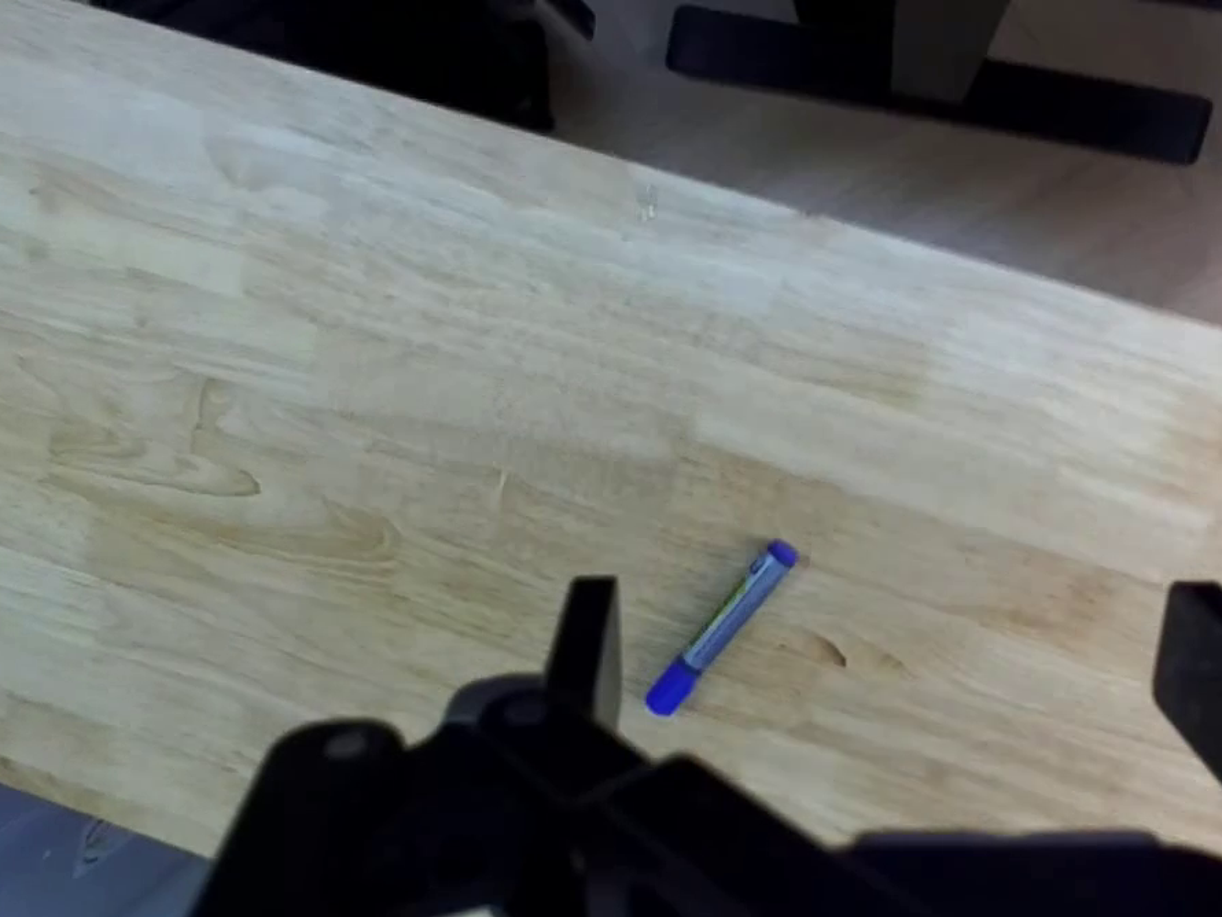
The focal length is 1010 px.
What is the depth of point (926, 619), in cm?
57.2
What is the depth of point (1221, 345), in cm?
52.1
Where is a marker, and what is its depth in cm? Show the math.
Location: (721, 628)
Endpoints: (652, 712), (789, 545)
Span in the image = √((789 - 652)² + (712 - 545)²) = 216 px
Real span ≈ 12.9 cm
Distance = focal length · real span / span in the image = 1010 · 12.9 / 216 = 60.3 cm
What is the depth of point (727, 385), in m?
0.563
